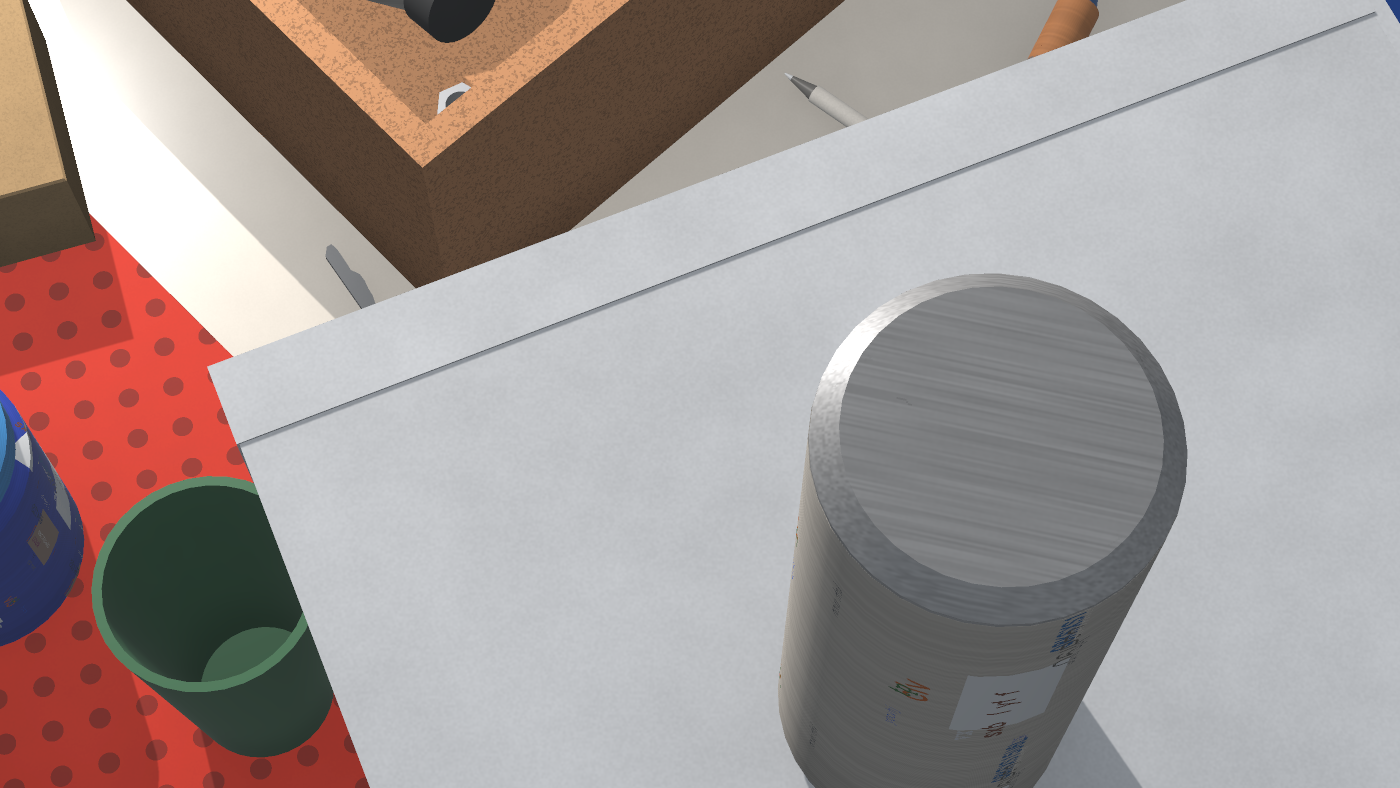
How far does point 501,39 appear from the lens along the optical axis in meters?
0.941

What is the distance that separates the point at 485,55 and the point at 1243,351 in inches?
19.33

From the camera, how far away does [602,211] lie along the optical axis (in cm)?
91.6

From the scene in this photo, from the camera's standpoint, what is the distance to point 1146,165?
0.516 meters

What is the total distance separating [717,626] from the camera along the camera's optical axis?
1.565 ft

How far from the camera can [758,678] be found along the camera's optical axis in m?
0.473

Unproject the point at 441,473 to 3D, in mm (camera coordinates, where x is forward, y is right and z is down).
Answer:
(489, -50, 15)

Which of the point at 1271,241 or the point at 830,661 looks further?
the point at 1271,241

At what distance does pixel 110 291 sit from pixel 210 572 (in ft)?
0.480

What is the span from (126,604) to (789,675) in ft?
1.252

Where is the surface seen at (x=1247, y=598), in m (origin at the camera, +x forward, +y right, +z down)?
(0.480, 0.104, 0.039)

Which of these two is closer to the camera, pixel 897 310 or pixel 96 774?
pixel 897 310

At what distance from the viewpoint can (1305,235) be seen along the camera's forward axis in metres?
0.510

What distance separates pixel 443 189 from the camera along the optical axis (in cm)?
81.0

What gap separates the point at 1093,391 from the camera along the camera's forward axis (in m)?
0.351

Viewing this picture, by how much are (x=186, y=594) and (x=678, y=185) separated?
0.240 metres

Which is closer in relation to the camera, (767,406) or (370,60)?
(767,406)
